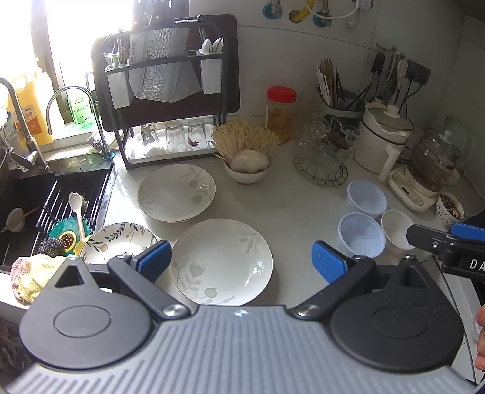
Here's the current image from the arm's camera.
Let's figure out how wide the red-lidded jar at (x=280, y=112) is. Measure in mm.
Around 91 mm across.
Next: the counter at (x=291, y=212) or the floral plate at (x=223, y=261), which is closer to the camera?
Pretty sure it's the floral plate.
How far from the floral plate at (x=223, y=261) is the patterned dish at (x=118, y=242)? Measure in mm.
Looks like 231 mm.
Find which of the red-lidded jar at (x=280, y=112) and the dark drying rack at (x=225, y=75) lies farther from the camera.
The red-lidded jar is further.
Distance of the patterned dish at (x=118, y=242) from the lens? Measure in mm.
430 mm from the camera.
